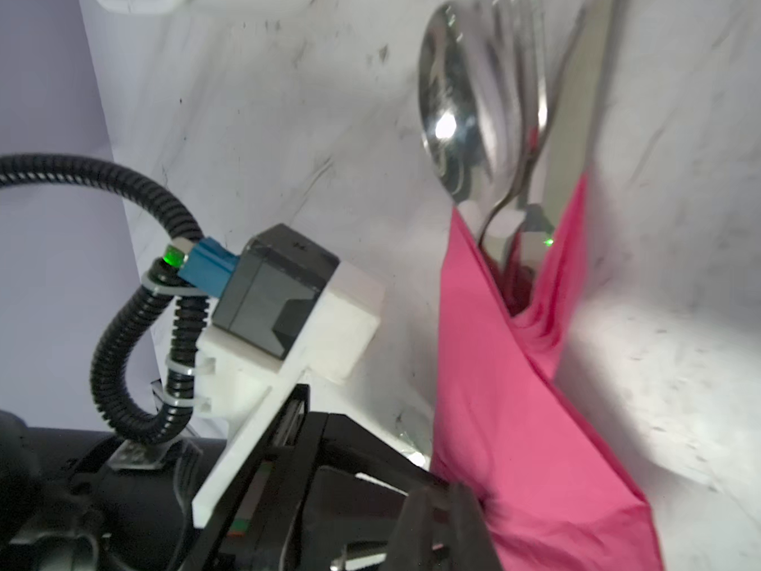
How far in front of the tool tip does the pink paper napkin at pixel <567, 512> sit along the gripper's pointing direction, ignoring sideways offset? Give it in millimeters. 30 millimeters
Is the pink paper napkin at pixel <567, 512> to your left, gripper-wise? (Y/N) N
